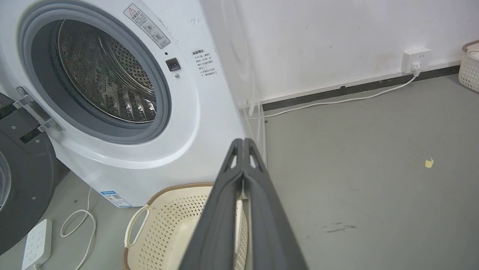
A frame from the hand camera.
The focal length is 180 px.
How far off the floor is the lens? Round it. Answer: roughly 55 cm
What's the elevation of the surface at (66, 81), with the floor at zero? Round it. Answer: roughly 50 cm
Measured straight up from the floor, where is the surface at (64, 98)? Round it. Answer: roughly 47 cm
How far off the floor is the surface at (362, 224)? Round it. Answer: roughly 0 cm
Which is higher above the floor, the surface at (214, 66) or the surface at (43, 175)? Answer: the surface at (214, 66)
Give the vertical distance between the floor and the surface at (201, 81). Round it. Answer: roughly 44 cm
